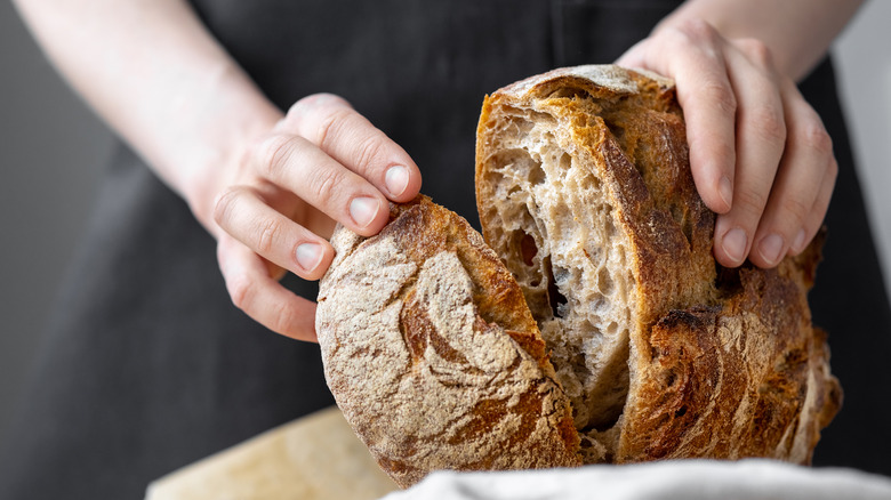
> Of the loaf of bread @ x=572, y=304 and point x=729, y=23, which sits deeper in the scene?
Point x=729, y=23 sits farther back.
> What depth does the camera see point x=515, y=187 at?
I'd estimate 45.2 centimeters.
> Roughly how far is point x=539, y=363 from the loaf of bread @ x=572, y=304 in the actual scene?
3.6 centimeters or so.
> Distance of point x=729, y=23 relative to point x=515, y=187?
Around 20.5 centimeters.
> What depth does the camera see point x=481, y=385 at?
Point x=481, y=385 sits about 40.6 centimeters away.
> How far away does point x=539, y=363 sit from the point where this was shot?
Point x=539, y=363 sits about 41.2 centimeters away.
